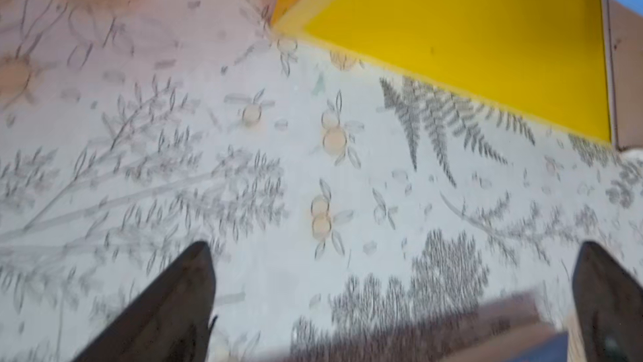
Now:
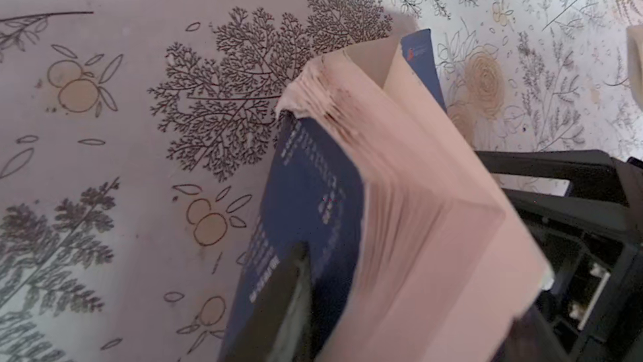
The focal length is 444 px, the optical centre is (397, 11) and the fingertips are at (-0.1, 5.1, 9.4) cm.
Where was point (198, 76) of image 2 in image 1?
[313, 350]
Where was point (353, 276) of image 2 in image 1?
out of view
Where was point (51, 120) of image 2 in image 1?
out of view
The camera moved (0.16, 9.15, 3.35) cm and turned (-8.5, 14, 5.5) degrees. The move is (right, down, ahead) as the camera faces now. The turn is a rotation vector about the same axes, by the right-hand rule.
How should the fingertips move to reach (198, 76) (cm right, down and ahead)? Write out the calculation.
In image 1: (313, 350)
Lens distortion: small, but non-square pixels can throw off triangulation
Depth ≈ 16.5 cm
Right of the camera ≈ -7.4 cm
Down from the camera ≈ 2.2 cm
From the fingertips = (right, down, depth) - fingertips = (-7.4, 2.2, 16.5) - (-0.1, 5.1, 9.4) = (-7.3, -2.9, 7.1) cm
Between the fingers? no
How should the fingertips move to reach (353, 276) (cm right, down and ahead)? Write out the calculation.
In image 1: out of view, so can't triangulate
Depth ≈ 8.0 cm
Right of the camera ≈ -0.8 cm
Down from the camera ≈ 4.4 cm
From the fingertips = (right, down, depth) - fingertips = (-0.8, 4.4, 8.0) - (-0.1, 5.1, 9.4) = (-0.7, -0.7, -1.4) cm
Between the fingers? maybe
